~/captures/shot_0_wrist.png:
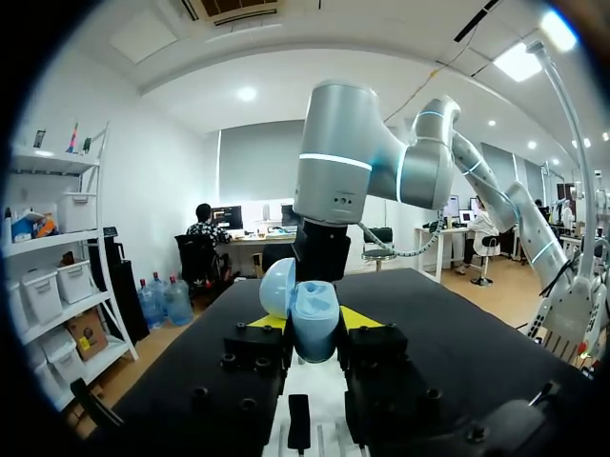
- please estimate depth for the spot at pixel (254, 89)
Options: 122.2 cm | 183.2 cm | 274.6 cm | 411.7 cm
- 183.2 cm
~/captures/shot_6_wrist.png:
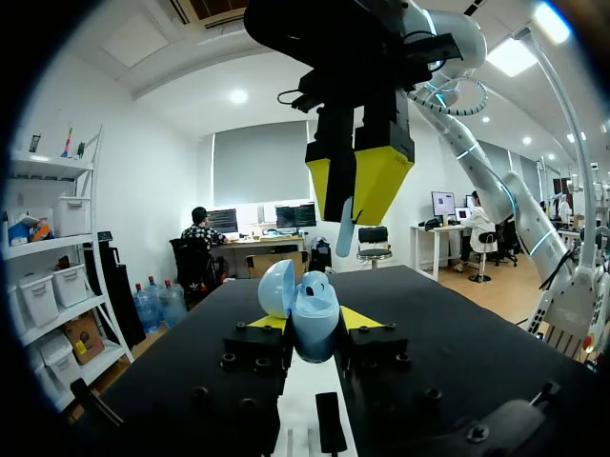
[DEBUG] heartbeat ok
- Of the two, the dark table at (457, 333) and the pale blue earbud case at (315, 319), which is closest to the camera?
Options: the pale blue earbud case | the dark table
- the pale blue earbud case
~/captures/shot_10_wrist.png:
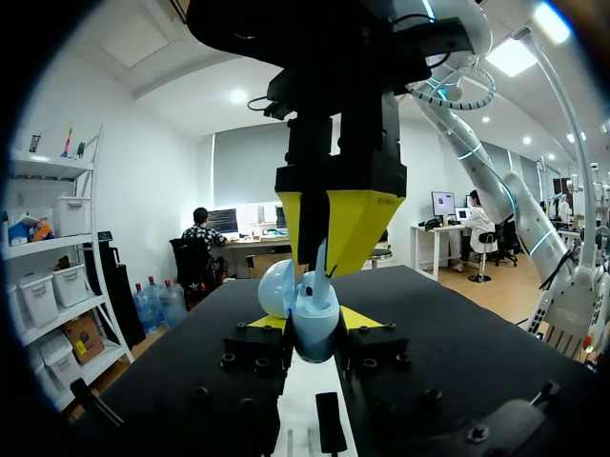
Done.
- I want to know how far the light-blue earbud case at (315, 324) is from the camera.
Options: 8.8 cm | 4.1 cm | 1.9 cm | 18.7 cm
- 8.8 cm
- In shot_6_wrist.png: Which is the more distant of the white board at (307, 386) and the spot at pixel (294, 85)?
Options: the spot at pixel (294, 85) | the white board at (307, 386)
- the spot at pixel (294, 85)
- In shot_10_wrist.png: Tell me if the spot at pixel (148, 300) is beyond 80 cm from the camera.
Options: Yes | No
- Yes
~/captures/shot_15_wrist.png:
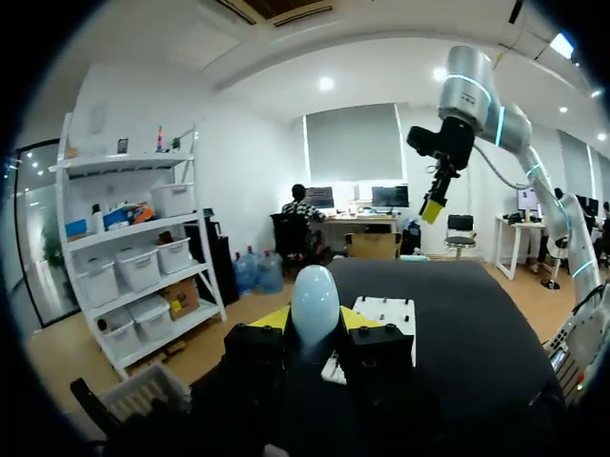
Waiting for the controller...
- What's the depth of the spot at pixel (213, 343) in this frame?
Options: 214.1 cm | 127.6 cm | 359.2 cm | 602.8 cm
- 127.6 cm
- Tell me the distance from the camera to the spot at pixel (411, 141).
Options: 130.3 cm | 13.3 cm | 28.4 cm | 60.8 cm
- 28.4 cm
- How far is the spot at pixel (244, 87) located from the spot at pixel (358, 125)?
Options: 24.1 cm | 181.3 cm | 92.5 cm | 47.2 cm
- 181.3 cm
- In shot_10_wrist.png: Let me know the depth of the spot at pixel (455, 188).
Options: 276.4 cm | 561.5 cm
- 276.4 cm
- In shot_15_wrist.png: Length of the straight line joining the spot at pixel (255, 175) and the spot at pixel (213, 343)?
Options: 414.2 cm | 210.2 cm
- 210.2 cm
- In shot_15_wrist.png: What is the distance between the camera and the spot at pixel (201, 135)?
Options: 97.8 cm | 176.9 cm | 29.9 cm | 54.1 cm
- 176.9 cm
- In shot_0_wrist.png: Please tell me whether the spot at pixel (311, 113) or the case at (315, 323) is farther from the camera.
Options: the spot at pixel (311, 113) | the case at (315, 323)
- the spot at pixel (311, 113)
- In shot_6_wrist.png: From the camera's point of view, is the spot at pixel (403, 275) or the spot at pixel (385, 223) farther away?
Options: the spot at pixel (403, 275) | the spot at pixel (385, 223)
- the spot at pixel (385, 223)
